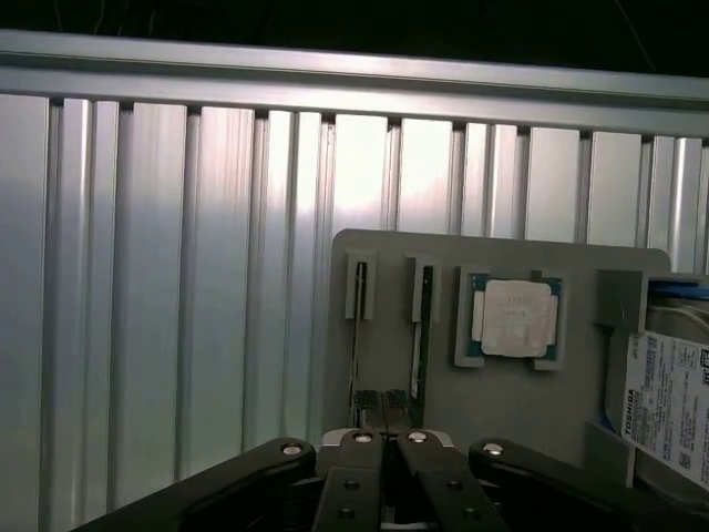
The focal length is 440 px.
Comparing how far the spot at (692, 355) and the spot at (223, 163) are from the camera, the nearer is the spot at (692, 355).
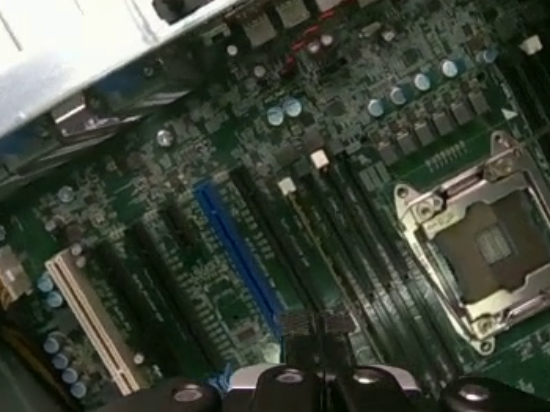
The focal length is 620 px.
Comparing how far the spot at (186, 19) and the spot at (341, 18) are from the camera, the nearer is the spot at (186, 19).
